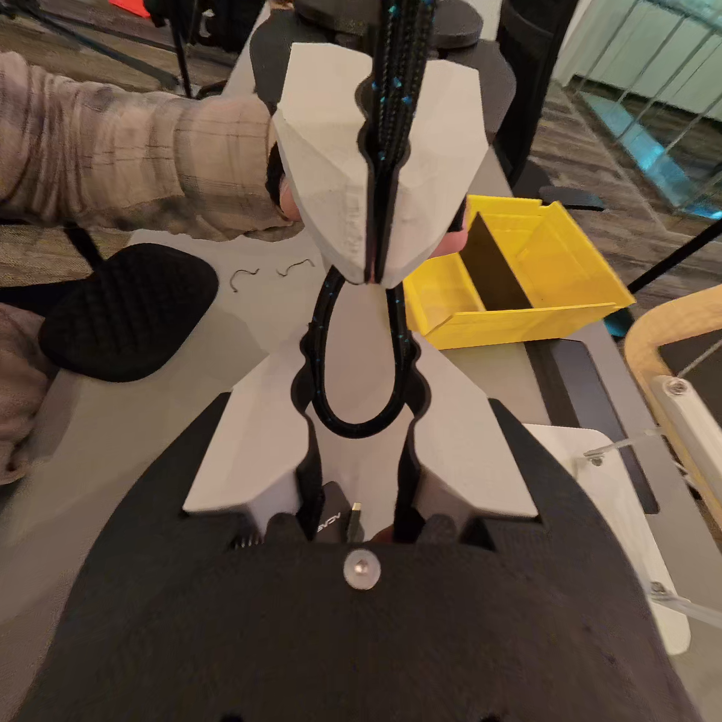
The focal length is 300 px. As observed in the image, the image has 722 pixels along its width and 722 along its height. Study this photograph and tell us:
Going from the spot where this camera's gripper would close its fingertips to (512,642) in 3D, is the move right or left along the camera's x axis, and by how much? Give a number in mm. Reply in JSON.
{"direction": "right", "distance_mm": 21}

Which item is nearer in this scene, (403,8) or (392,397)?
(403,8)

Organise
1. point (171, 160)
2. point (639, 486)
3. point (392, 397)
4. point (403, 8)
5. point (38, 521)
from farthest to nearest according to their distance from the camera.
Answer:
point (639, 486)
point (38, 521)
point (171, 160)
point (392, 397)
point (403, 8)

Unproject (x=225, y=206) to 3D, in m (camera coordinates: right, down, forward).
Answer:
(-0.105, -0.119, 0.234)

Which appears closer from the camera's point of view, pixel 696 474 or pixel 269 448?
pixel 269 448

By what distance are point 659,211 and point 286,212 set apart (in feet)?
12.315

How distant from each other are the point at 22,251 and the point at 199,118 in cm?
155.5

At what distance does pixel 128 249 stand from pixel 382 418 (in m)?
0.421

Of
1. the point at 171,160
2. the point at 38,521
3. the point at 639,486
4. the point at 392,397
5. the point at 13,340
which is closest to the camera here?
the point at 392,397

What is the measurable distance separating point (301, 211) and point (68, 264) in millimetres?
1612

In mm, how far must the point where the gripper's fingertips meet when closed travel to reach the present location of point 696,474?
272

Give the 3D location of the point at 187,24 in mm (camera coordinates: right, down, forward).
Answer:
(-854, -1653, 1487)

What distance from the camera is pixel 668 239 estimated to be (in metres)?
2.392

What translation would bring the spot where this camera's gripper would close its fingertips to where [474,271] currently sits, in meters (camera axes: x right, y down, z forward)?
(0.183, -0.129, 0.336)

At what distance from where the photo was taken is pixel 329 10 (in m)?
0.107

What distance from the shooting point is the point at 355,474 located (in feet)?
1.050

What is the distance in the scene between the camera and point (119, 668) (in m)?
0.040

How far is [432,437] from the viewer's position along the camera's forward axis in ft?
0.257

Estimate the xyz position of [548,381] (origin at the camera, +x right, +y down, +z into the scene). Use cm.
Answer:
(27.4, 3.0, 44.3)

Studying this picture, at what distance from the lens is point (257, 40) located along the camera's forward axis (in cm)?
10.0

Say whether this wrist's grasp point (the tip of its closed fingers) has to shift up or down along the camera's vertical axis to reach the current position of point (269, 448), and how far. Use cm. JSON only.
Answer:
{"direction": "down", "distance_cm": 3.6}

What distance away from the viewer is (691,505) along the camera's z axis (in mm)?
392

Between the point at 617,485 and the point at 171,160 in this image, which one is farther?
the point at 617,485

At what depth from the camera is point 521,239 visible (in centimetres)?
53.6

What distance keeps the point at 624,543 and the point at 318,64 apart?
1.628 ft

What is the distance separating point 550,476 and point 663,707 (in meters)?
0.035

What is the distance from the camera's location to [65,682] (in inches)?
1.62
